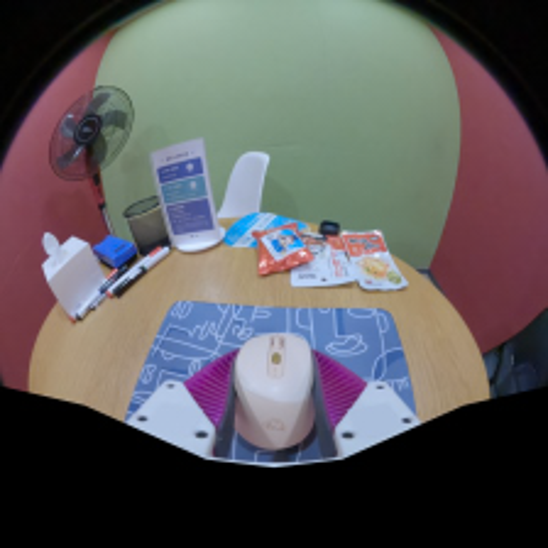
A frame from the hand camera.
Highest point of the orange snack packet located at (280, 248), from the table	1.3 inches
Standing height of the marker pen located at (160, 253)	0.6 inches
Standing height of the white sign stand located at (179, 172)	7.4 inches
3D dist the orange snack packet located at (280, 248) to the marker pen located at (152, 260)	9.2 inches
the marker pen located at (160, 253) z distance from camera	14.3 inches
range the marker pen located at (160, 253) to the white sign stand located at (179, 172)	6.1 inches
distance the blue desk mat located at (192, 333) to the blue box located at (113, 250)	10.5 inches
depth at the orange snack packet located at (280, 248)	13.2 inches
